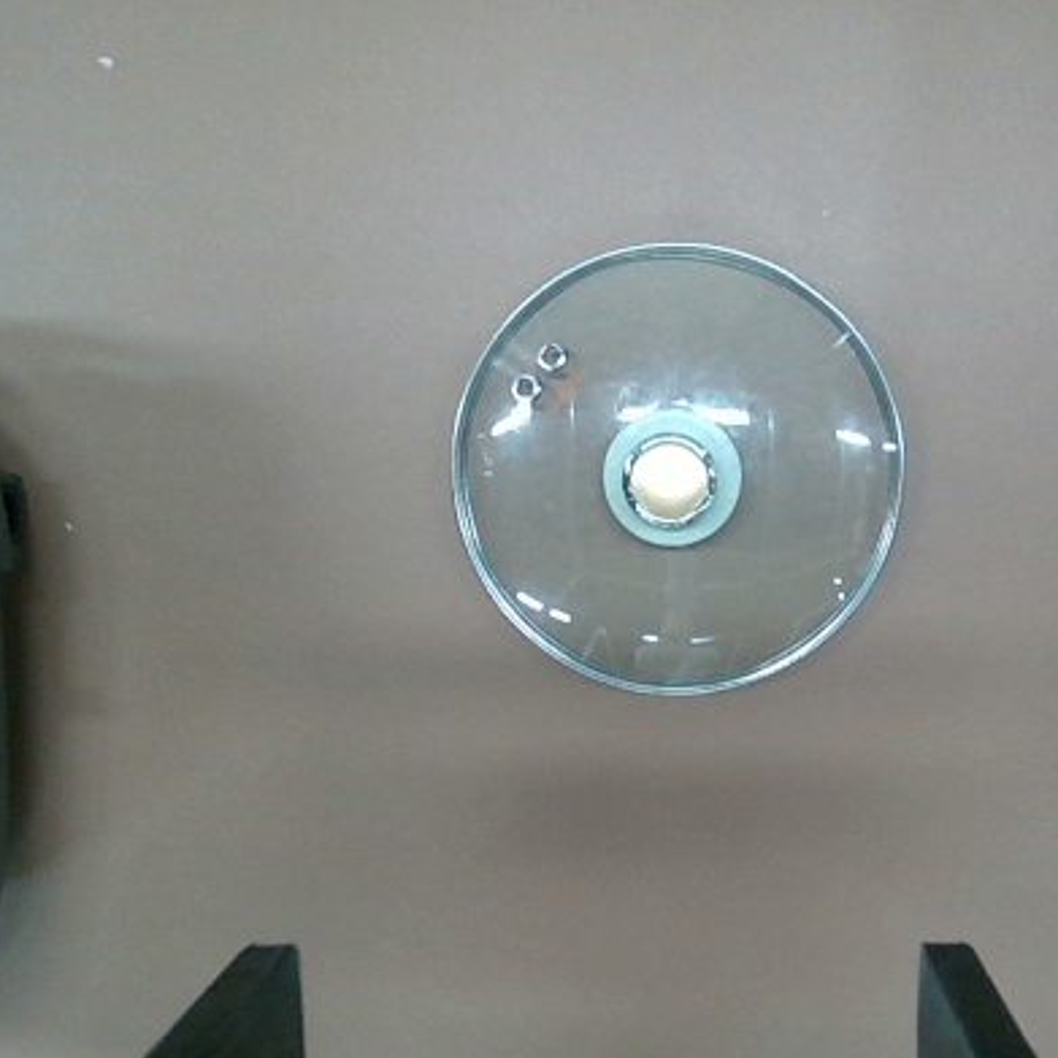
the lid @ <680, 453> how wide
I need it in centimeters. 23.9 centimeters
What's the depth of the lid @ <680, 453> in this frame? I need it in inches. 20.0 inches
